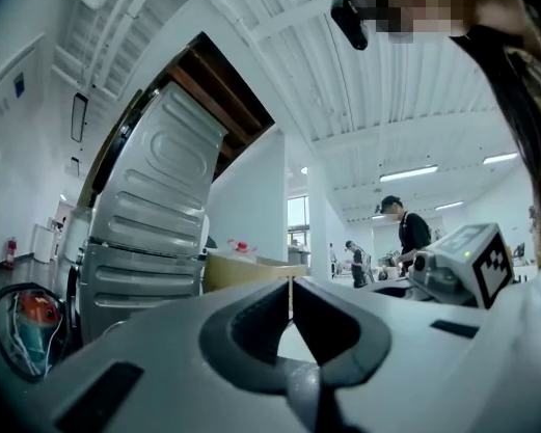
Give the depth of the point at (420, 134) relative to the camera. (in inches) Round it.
65 in
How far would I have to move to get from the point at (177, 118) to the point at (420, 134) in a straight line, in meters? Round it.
3.16 m
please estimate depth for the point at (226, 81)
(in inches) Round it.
48 in
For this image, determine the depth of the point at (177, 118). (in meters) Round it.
0.66 m
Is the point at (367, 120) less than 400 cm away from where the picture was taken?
yep
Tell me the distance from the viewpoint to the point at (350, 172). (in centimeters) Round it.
302 cm
